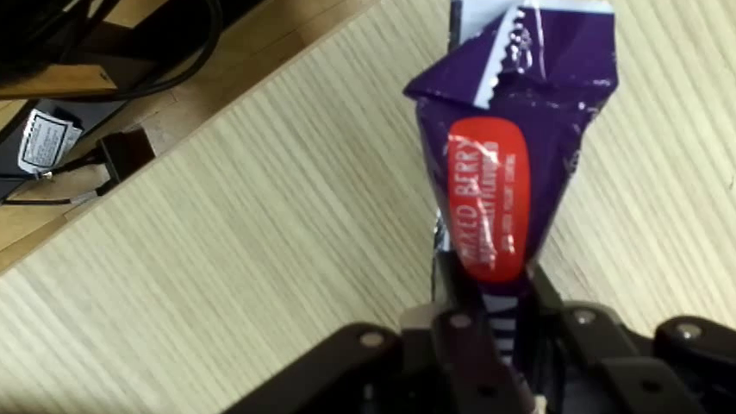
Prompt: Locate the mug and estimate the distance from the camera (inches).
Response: The camera can't see the mug from here.

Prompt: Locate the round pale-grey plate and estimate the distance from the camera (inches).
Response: I don't see any round pale-grey plate in this image.

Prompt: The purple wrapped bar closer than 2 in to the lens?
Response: no

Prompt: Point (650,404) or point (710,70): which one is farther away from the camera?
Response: Probably point (710,70).

